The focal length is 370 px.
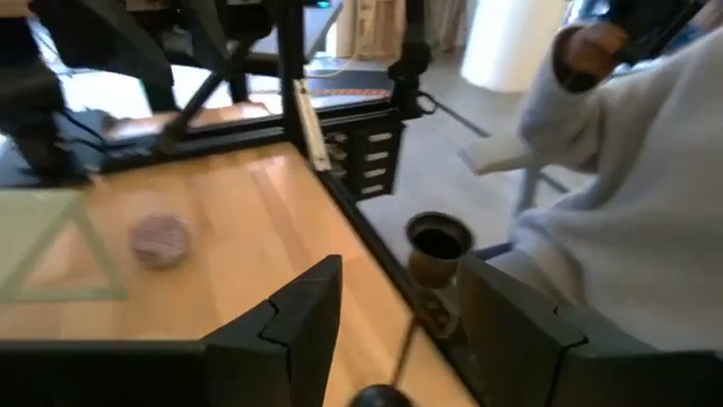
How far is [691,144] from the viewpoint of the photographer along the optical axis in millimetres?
476

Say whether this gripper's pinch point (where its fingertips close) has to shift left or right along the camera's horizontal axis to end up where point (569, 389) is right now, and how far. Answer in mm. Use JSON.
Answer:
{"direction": "right", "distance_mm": 22}

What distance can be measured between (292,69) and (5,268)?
0.449 meters

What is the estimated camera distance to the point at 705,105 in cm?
46.6

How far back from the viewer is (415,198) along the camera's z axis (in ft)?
5.930

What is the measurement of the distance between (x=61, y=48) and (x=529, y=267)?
68.4cm

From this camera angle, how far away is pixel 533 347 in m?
0.066

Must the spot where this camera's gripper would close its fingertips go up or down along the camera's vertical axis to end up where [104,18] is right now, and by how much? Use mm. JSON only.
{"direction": "up", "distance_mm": 117}

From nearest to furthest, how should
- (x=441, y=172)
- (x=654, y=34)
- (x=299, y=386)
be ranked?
(x=299, y=386) → (x=654, y=34) → (x=441, y=172)

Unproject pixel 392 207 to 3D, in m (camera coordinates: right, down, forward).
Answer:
(0.131, 0.002, 1.737)

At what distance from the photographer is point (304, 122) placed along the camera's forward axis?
0.608 metres

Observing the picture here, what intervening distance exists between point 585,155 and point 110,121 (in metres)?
0.866

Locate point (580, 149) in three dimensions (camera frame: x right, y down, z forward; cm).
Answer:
(40.1, -10.7, 67.7)

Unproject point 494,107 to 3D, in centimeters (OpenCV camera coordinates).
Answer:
(100.2, -76.7, 282.3)

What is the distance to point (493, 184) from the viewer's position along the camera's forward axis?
6.393ft

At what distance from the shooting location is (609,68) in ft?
1.540

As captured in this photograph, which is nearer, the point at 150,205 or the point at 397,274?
the point at 397,274

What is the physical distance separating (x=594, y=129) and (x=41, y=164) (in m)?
0.877

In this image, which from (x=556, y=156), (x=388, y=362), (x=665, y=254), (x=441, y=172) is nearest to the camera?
(x=388, y=362)

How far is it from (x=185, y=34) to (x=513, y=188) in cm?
192.6

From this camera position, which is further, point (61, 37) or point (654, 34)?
point (654, 34)

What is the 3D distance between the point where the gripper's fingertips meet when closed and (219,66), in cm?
17.7

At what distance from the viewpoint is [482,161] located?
0.712 metres

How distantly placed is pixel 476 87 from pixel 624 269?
2.872 metres

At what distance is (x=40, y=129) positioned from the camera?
48.2 cm

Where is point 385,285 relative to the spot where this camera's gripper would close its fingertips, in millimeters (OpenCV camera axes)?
(15, 75, 329)

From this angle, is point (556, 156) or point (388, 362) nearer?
point (388, 362)
